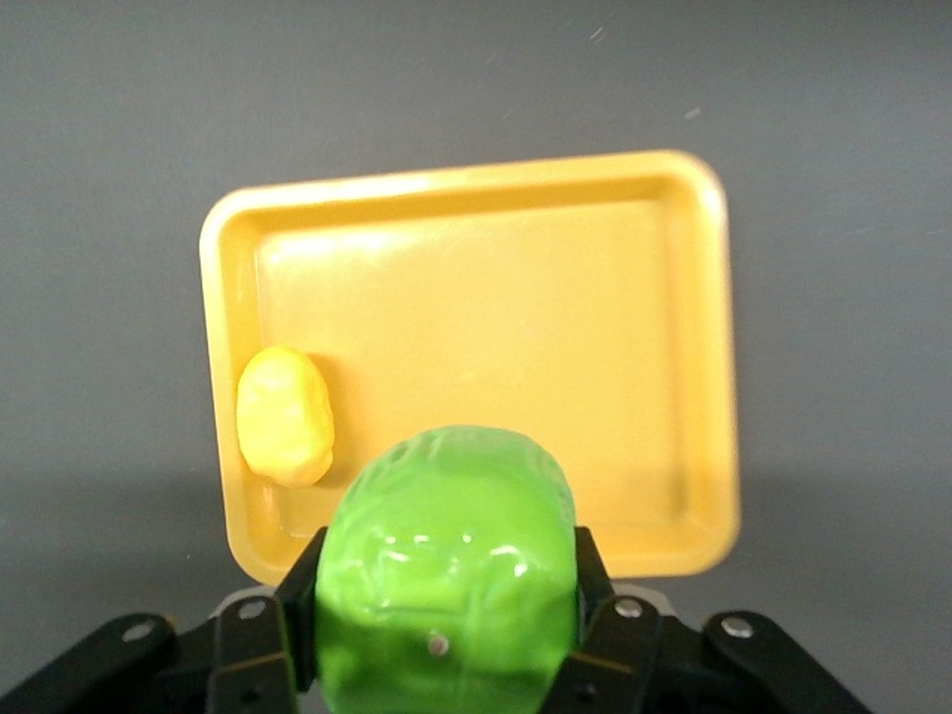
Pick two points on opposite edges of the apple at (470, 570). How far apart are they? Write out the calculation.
Actual size: about 6.1 cm
Opposite edges: (317, 570), (576, 570)
Size in pixels = 576 - 317 = 259 px
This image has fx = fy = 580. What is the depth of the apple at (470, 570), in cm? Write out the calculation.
Distance = focal length * actual size / size in pixels = 580 * 6.1 / 259 = 13.7 cm
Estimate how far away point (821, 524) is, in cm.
38.3
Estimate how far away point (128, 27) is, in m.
0.40
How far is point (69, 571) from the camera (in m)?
0.43
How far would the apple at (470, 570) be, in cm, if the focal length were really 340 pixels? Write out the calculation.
Distance = focal length * actual size / size in pixels = 340 * 6.1 / 259 = 8.0 cm
